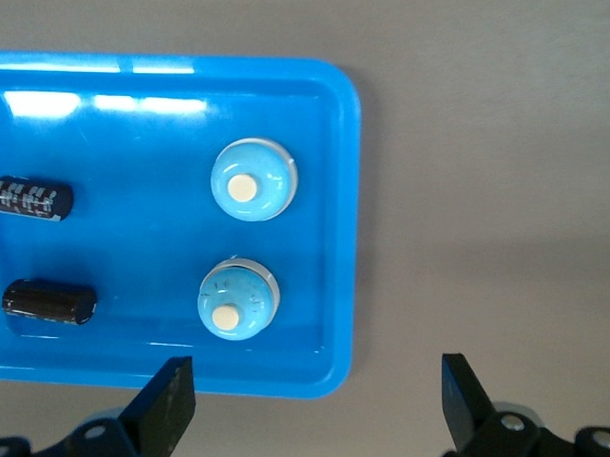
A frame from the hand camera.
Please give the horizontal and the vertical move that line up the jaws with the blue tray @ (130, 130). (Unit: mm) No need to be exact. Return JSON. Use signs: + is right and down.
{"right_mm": -156, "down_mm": -101}

